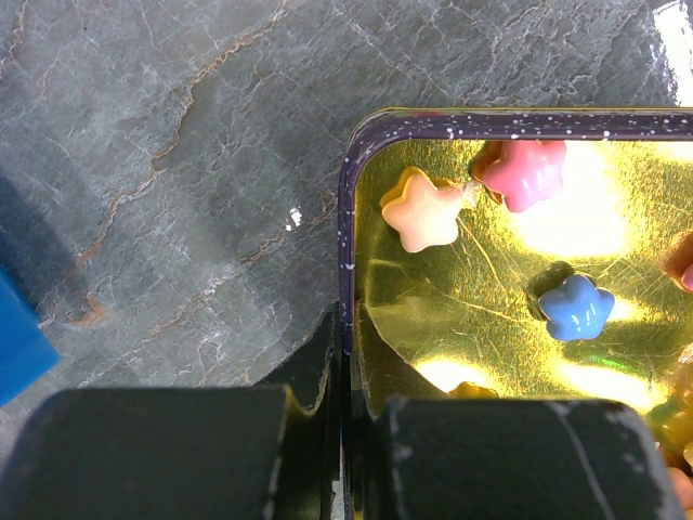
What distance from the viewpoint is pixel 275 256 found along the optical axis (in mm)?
165

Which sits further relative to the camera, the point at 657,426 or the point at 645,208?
the point at 657,426

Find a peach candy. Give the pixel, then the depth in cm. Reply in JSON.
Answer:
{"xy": [422, 211], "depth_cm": 13.3}

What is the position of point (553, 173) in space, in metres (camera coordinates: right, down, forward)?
(0.059, -0.026, 0.124)

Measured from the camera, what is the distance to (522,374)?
0.553 ft

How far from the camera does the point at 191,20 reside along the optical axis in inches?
5.51

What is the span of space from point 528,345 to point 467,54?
0.109 metres

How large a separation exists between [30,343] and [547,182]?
6.98 inches

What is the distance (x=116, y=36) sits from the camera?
141 millimetres

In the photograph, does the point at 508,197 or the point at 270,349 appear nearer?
the point at 508,197

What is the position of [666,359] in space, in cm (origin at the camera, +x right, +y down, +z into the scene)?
(12.3, 3.8, 16.5)

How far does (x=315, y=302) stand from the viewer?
171 millimetres

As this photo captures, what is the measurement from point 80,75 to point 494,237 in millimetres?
154

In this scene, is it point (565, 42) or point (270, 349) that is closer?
point (565, 42)

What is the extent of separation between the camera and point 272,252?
165 mm

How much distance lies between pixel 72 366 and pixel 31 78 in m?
0.115

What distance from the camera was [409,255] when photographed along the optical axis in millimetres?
151

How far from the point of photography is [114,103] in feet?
0.486
